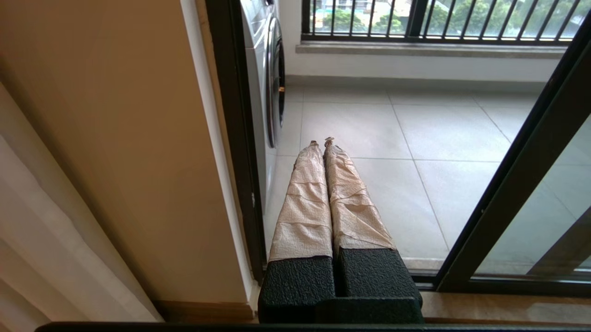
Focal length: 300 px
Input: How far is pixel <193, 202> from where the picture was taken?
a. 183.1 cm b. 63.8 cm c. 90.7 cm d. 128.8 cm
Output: b.
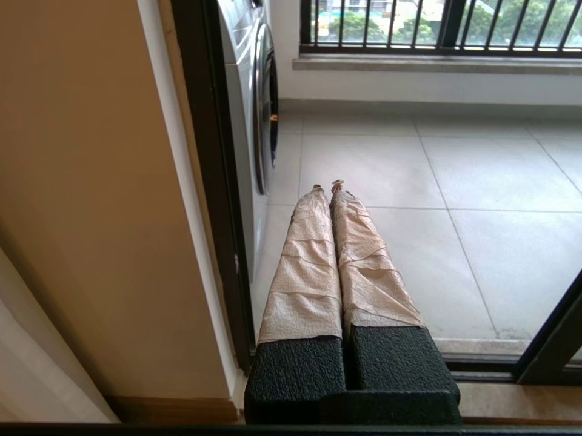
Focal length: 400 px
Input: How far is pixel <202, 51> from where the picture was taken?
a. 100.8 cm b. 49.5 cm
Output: b.
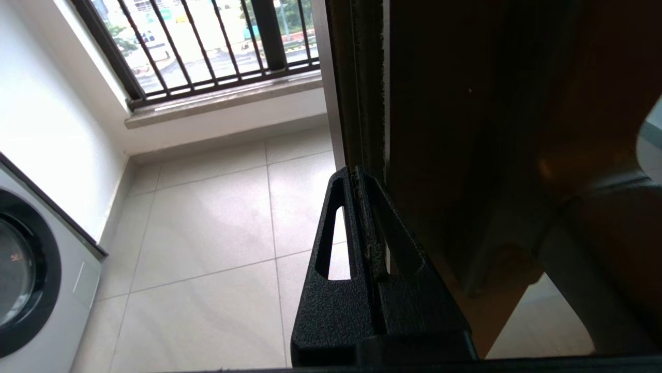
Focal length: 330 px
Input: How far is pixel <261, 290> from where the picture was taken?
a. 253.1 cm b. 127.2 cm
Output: b.
